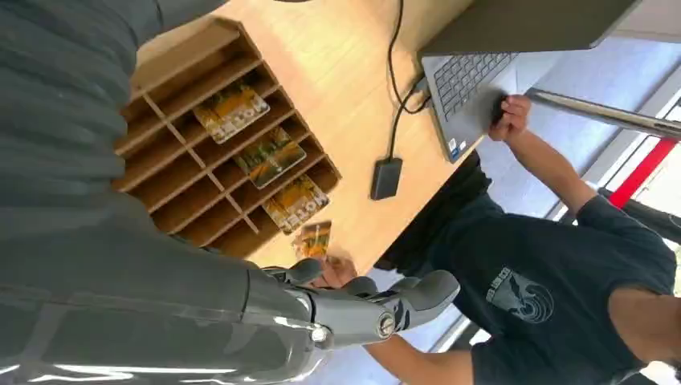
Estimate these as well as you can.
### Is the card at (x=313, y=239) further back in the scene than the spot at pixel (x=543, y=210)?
Nope.

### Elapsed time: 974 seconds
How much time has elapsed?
The elapsed time is 974 seconds.

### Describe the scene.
A grey robot hand and arm reach over a light wooden table with a divided wooden tray holding colourful cards. A person in a dark T-shirt sits at the table with one hand on a laptop and the other near a card. A small black box with a cable lies on the table between the tray and the laptop.

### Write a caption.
A robot hand reaches toward a card beside a wooden tray while a person sits at a laptop.

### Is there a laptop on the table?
Yes, there is.

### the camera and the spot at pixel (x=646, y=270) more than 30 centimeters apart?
Yep.

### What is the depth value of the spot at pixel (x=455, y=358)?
64.8 centimeters.

